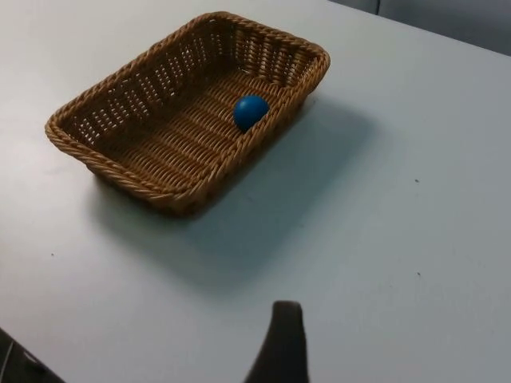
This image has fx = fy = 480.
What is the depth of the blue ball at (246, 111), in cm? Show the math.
Actual size ~ 4.1 cm
Opposite edges: (234, 122), (262, 99)
Size in the image = sqrt((262 - 234)**2 + (122 - 99)**2) = 36 px
Depth = focal length * actual size / size in the image = 480 * 4.1 / 36 = 54.7 cm
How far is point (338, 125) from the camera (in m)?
0.60
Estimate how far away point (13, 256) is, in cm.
47.5
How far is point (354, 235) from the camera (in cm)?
48.4
